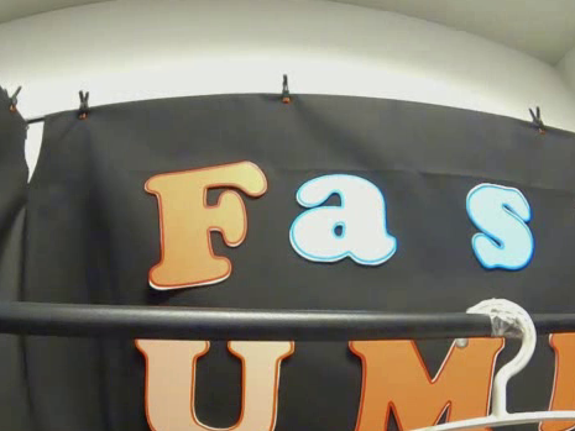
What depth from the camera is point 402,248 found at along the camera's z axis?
889 millimetres

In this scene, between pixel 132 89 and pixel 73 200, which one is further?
pixel 132 89

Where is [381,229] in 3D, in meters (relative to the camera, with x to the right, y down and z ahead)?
(0.220, 0.029, 0.912)

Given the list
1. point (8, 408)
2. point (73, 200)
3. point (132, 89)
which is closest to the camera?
point (8, 408)

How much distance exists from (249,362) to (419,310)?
394mm

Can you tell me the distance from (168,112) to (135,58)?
36.0 centimetres

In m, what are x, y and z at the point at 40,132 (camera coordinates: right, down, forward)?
(-0.742, -0.342, 1.051)

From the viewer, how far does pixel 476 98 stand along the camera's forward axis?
4.033 ft

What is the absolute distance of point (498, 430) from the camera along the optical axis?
2.315 feet

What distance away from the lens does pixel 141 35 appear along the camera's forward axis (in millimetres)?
1259

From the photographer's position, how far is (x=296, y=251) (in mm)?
880

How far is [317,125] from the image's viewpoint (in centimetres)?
105.3

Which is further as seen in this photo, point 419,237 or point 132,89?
point 132,89

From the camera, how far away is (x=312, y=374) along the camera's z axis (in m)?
0.746

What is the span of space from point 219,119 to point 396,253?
1.989 ft

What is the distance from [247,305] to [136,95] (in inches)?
32.17

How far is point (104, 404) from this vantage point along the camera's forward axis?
2.397 ft

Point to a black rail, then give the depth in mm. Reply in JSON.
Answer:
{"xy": [209, 320], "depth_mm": 188}
